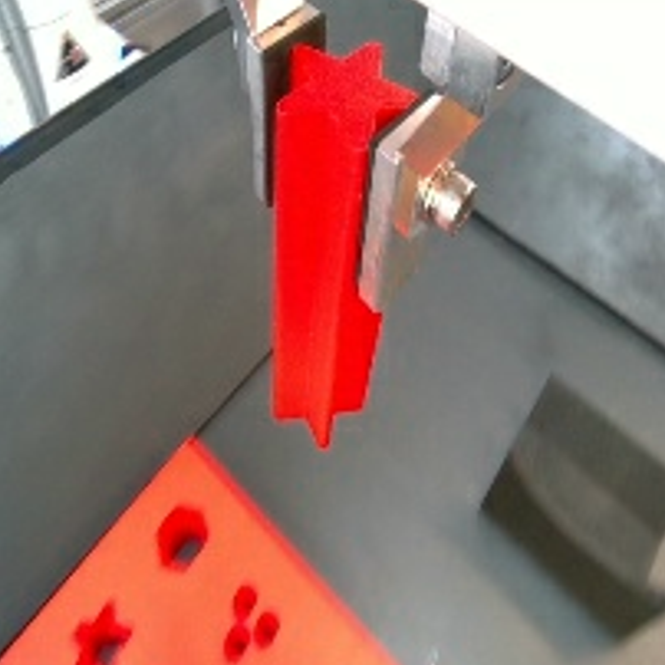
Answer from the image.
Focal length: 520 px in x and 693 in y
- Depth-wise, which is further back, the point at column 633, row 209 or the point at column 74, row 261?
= point at column 633, row 209
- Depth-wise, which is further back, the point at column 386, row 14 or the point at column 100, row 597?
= point at column 386, row 14
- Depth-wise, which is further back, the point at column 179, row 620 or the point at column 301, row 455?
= point at column 301, row 455
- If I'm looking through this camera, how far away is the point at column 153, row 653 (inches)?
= 13
